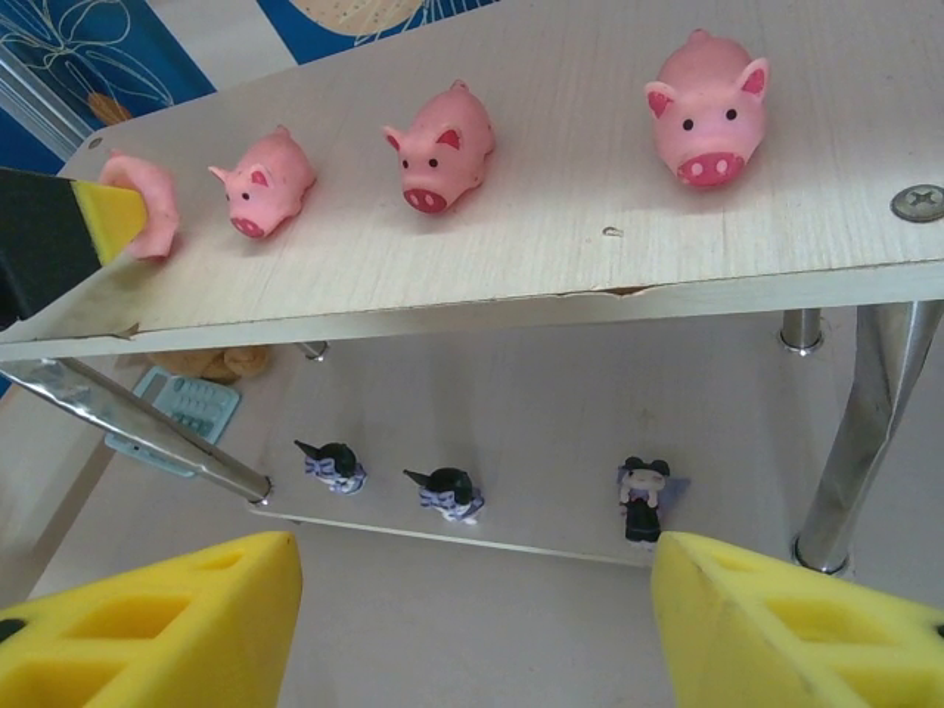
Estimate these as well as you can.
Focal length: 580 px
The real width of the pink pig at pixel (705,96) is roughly 3.5 cm.
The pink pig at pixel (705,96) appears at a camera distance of 15.8 cm.
